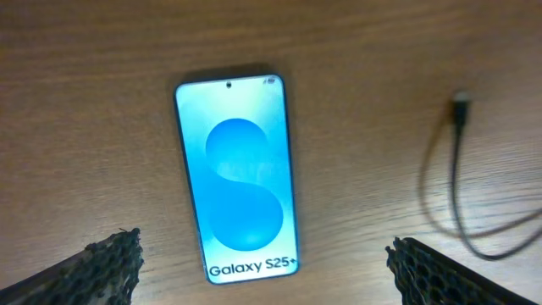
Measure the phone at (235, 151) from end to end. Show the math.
Physical size ~ 15.7 cm
Edges: (228, 79), (248, 279)
Apparent size = sqrt((248 - 228)**2 + (279 - 79)**2) = 201 px
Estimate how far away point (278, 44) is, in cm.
19.2
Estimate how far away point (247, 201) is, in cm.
20.7
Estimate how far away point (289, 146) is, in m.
0.201
